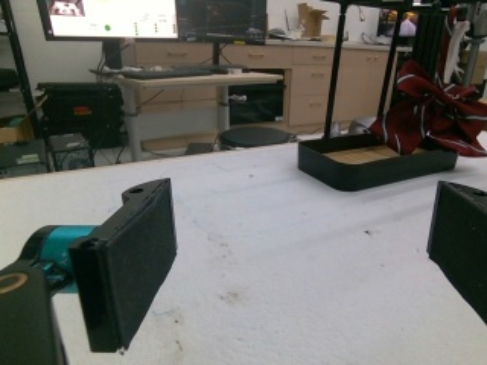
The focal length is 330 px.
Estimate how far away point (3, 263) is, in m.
0.215
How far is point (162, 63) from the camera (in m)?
2.330
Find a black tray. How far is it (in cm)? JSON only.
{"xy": [359, 175], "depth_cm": 33.5}
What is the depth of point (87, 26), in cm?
139.6
